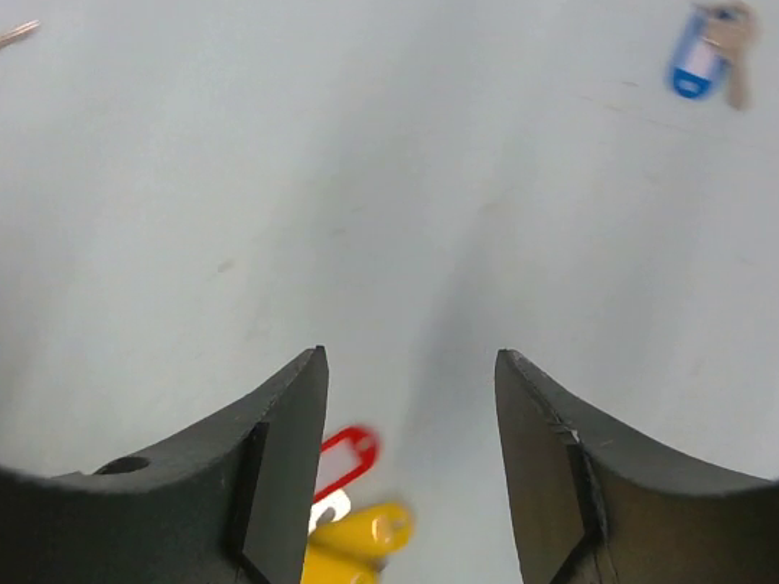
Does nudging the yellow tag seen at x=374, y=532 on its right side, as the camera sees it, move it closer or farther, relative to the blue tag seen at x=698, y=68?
farther

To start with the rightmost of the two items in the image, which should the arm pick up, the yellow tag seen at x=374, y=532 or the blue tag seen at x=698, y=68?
the blue tag

